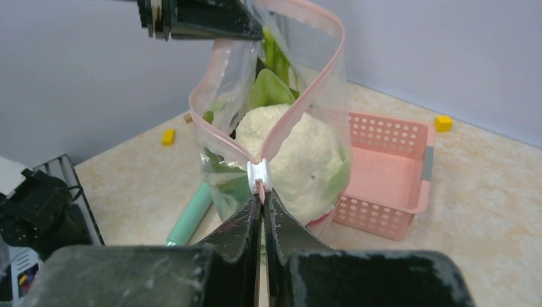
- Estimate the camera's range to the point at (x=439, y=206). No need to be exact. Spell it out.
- Forty-five centimetres.
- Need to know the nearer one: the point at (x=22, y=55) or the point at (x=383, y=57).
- The point at (x=22, y=55).
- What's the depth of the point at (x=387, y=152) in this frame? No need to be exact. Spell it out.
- Fifty-five centimetres.
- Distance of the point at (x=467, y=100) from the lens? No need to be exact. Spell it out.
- Sixty-one centimetres.
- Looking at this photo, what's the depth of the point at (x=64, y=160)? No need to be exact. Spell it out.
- Sixty-seven centimetres.
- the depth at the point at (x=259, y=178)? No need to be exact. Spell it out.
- Thirteen centimetres.
